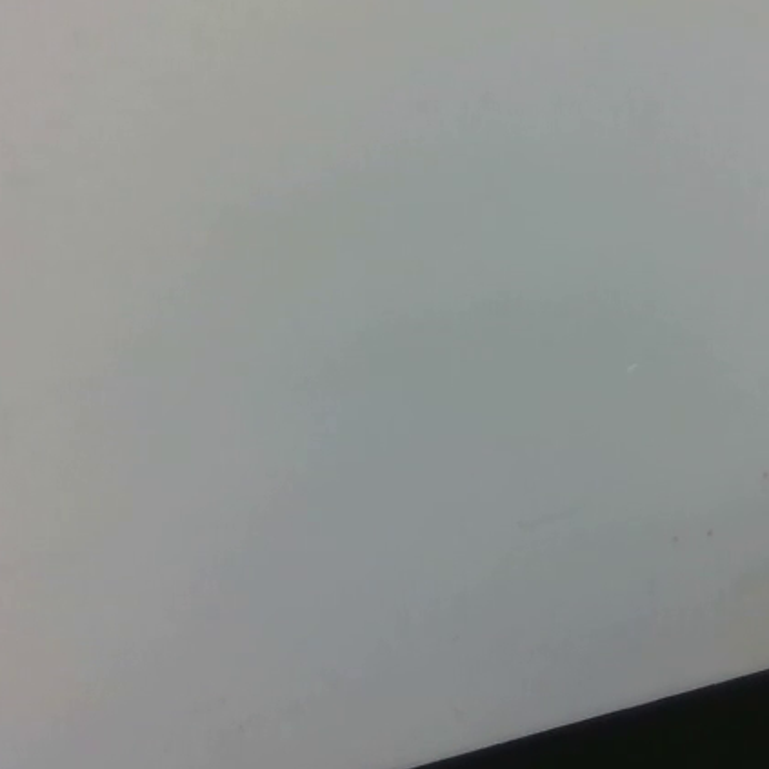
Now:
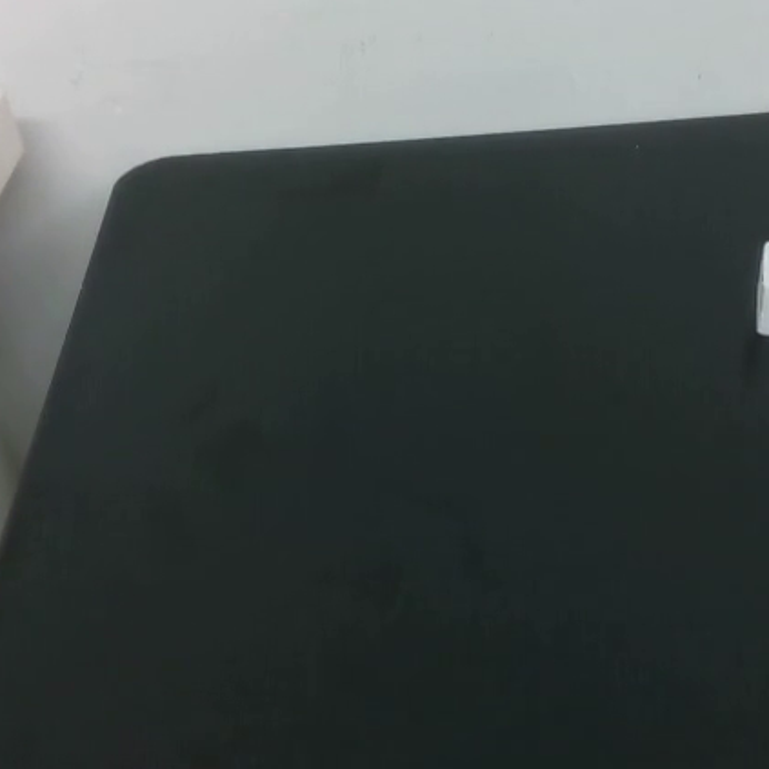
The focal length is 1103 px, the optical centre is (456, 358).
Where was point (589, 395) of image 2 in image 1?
out of view
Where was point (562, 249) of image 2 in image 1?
out of view
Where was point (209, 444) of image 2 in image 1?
out of view
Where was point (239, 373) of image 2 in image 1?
out of view
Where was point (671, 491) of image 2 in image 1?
out of view
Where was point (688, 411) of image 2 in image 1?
out of view
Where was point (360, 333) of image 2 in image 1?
out of view
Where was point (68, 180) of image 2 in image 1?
out of view
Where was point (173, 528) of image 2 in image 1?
out of view
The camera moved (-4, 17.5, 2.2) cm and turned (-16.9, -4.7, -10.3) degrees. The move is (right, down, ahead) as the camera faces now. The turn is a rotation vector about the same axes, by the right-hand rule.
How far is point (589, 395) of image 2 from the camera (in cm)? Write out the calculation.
In image 1: out of view, so can't triangulate
Depth ~ 46.0 cm
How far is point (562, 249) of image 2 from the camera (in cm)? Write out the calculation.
In image 1: out of view, so can't triangulate
Depth ~ 54.5 cm
